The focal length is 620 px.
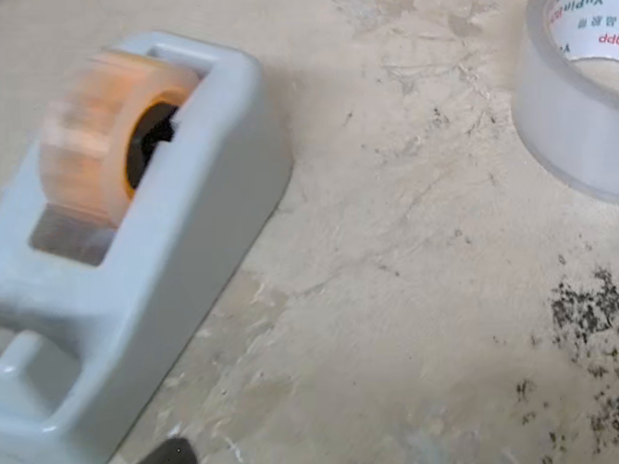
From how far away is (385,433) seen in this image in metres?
0.194

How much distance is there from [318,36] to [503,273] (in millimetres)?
143

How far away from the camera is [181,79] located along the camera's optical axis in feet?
0.671

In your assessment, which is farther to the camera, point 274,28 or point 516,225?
point 274,28

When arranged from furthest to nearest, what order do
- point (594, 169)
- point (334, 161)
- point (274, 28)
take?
point (274, 28)
point (334, 161)
point (594, 169)

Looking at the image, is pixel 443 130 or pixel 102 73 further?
pixel 443 130

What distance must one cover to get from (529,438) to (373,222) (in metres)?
0.087

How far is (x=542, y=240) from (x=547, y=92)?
52 millimetres

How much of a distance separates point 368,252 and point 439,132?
0.062m

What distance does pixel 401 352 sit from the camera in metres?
0.206

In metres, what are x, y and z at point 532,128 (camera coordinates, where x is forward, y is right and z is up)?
(0.236, 0.088, 0.037)

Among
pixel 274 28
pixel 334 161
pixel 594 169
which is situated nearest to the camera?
pixel 594 169

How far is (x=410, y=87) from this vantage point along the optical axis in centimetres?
27.2

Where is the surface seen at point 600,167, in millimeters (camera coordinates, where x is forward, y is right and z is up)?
(219, 109, 21)

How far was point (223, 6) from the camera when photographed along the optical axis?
12.30 inches

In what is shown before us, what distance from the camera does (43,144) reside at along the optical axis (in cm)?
18.7

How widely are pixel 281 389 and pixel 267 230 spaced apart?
5.4cm

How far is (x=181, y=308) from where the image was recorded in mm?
208

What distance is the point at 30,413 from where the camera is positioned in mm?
180

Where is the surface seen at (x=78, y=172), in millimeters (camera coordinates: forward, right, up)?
(186, -56, 16)

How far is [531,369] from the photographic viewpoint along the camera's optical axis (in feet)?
0.646

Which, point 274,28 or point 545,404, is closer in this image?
point 545,404

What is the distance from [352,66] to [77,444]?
165 mm
